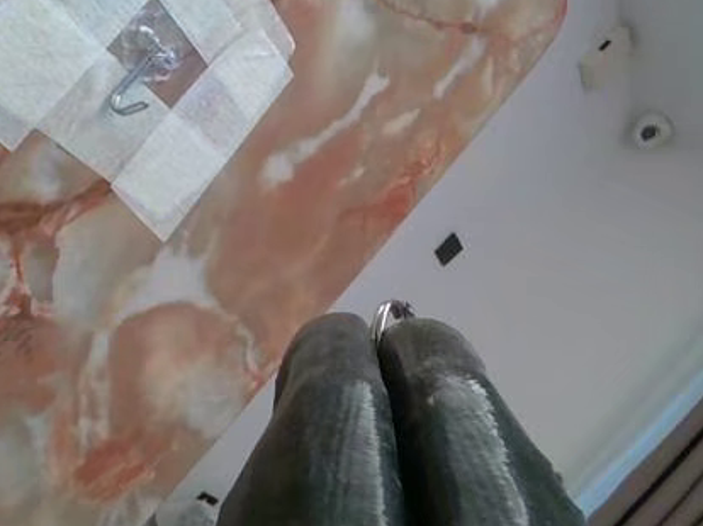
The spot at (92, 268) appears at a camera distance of 0.252 m.
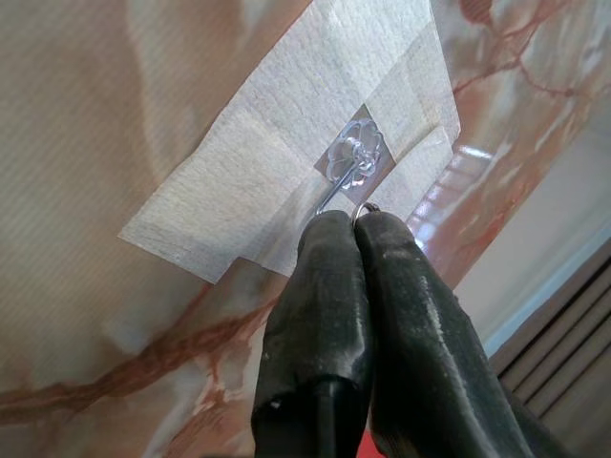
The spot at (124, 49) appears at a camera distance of 0.066 m.
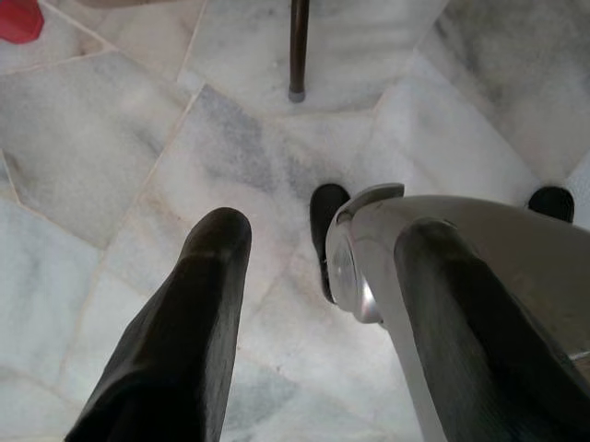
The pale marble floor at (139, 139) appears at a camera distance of 0.607 m.
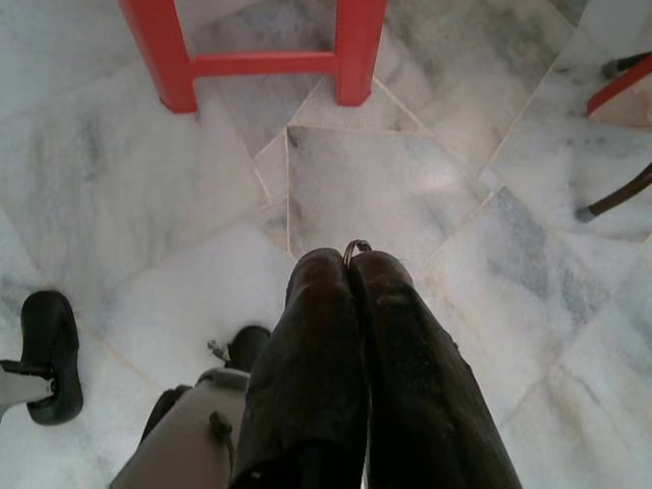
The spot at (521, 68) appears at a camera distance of 0.712 m.
